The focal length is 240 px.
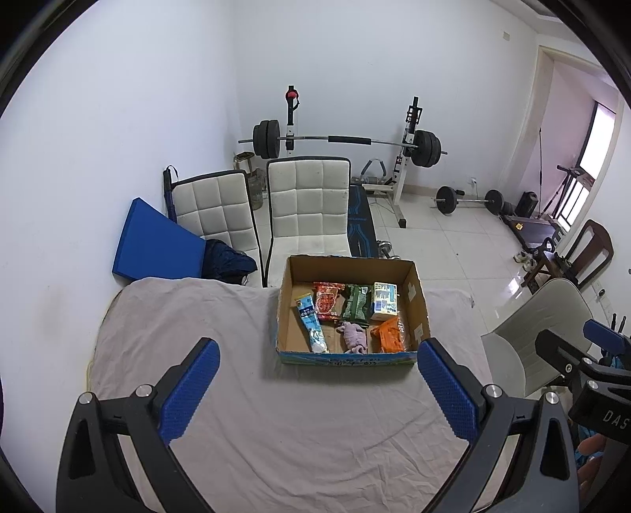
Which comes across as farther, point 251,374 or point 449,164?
point 449,164

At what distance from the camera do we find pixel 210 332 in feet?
1.863

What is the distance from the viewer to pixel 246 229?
1.120 m

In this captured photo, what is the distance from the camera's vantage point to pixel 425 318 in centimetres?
50.7

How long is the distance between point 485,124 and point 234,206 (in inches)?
95.92

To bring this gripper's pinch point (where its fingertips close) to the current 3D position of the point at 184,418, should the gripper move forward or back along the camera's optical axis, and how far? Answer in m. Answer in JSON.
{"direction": "back", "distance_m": 0.059}

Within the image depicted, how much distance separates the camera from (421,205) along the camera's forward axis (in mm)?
2238

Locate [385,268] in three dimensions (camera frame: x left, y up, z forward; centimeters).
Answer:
(-18.2, 0.0, 62.0)

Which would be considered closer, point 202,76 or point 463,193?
point 202,76

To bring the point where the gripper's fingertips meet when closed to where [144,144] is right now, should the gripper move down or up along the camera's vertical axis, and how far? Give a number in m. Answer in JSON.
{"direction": "up", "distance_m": 0.526}

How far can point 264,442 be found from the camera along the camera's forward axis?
15.91 inches

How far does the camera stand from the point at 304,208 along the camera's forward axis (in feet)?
3.845

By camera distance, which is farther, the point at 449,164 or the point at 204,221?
the point at 449,164

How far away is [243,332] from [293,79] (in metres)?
1.901

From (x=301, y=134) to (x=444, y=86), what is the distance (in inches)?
54.70

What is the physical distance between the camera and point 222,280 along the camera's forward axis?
3.269 ft

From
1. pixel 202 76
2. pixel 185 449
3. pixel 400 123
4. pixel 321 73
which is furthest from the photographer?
pixel 400 123

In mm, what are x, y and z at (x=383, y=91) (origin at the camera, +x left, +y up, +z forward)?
(-553, 1466, 1554)

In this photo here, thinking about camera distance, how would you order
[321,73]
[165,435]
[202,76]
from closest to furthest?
1. [165,435]
2. [202,76]
3. [321,73]

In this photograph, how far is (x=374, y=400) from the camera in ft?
1.560

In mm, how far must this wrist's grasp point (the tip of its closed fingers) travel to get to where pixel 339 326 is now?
485

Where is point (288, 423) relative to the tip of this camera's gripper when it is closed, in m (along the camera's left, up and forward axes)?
(0.061, -0.297, 0.308)

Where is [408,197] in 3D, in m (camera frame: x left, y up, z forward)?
(-0.963, 0.745, 2.330)

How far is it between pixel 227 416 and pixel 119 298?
523 mm

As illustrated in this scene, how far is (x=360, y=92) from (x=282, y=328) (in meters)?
1.941

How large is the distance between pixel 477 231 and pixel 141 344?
2.673 meters

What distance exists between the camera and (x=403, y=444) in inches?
15.81
